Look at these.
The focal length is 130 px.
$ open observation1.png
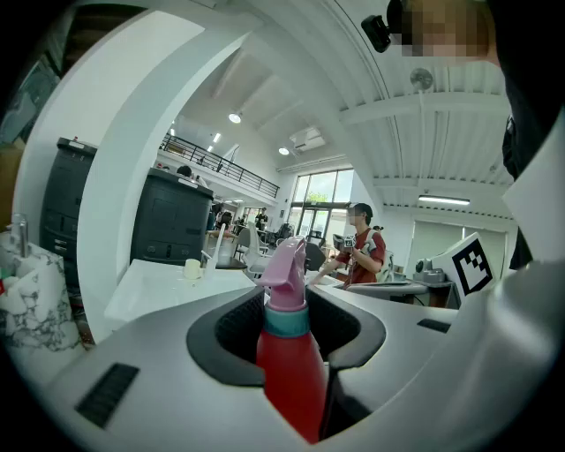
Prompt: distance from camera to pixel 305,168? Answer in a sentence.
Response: The camera is 6.50 metres from pixel 305,168.

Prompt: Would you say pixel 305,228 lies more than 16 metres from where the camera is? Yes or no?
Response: no

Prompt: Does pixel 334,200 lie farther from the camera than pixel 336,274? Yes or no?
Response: yes

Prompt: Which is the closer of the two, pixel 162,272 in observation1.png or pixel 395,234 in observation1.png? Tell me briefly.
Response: Pixel 162,272 in observation1.png.

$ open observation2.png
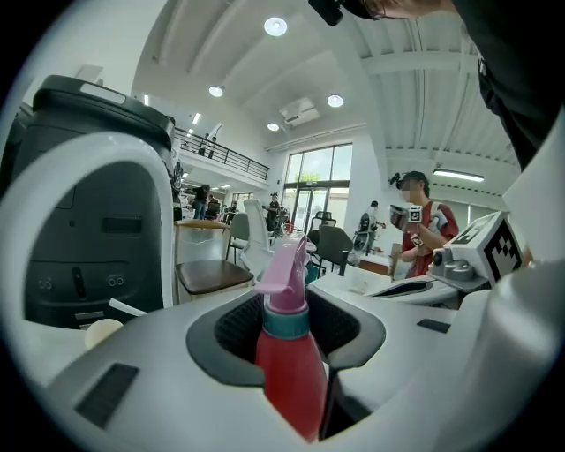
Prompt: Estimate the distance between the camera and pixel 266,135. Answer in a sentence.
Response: It's roughly 6.02 metres from the lens.

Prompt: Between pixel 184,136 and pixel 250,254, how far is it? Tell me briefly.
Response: Somewhere around 5.81 metres.

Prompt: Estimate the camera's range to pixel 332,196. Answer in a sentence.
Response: The camera is 5.08 metres from pixel 332,196.

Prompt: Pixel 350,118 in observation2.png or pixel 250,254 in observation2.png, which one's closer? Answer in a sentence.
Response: The closer one is pixel 250,254 in observation2.png.

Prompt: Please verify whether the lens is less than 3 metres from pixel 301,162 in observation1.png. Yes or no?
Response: no

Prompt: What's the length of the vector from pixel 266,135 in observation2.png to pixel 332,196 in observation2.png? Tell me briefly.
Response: Approximately 4.53 metres.

